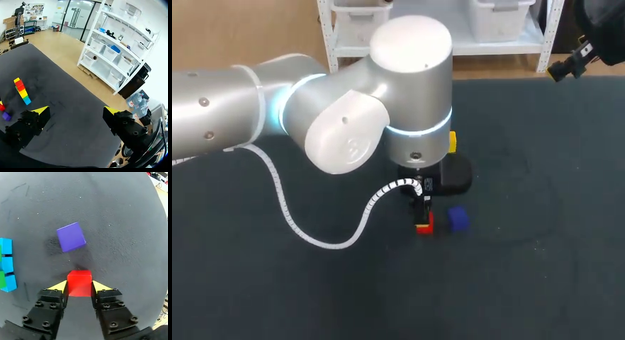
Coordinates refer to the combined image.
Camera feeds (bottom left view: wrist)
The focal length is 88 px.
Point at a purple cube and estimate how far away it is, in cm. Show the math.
Pixel: (71, 236)
Edge pixels: (67, 225), (75, 249)
Apparent size = √((75 - 67)² + (249 - 225)²) = 25 px
Real size ≈ 3.1 cm
Distance = focal length × real size / apparent size = 88 × 3.1 / 25 = 10.9 cm
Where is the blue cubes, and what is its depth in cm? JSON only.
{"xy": [7, 264], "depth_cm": 12.2}
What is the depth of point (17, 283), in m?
0.14
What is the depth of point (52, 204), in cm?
14.1
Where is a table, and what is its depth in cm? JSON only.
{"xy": [117, 209], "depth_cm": 13.5}
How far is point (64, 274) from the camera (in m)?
0.13
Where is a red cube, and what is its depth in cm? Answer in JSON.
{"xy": [79, 281], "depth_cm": 10.2}
